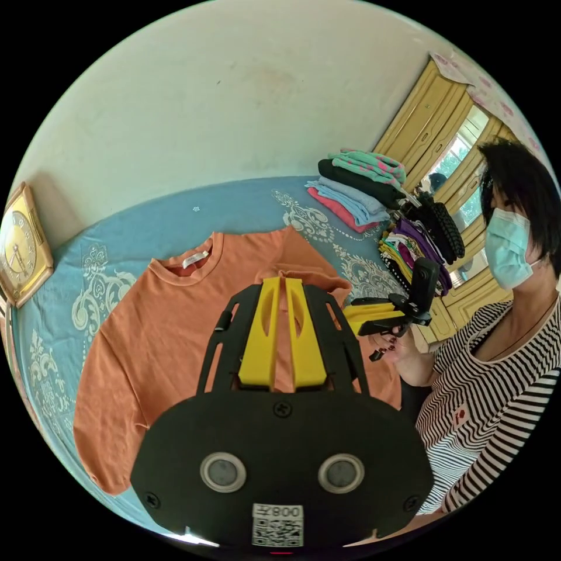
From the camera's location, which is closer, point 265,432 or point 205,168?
point 265,432

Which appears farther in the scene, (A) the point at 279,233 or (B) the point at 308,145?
(B) the point at 308,145

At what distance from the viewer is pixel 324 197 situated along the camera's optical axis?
100.5cm

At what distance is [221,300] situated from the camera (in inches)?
19.01

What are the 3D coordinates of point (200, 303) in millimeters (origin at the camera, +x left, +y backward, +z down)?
(250, -464, 56)

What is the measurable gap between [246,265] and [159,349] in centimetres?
39.6

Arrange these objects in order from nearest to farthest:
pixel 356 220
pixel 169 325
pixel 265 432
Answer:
pixel 265 432 < pixel 169 325 < pixel 356 220

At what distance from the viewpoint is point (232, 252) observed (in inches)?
23.32

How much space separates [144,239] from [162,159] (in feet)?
1.36

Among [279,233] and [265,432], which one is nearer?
[265,432]

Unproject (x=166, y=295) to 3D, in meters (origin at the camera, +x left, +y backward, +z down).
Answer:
(0.364, -0.441, 0.033)

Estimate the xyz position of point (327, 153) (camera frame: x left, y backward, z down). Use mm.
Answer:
(-387, -1110, -1127)

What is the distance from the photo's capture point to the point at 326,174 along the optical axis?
930 mm

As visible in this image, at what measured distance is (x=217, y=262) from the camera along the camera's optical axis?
55.6 cm

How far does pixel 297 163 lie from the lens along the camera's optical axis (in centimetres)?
106.6

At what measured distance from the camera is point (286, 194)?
1.00 metres

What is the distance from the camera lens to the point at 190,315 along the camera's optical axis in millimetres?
437

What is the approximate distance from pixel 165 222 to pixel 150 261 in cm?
22.7

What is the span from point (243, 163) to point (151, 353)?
107.6cm

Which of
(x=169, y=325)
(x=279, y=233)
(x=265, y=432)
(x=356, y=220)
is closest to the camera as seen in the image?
(x=265, y=432)

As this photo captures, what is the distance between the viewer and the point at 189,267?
51.4 cm

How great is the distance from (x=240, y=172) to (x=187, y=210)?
456 millimetres

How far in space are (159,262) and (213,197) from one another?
1.628ft
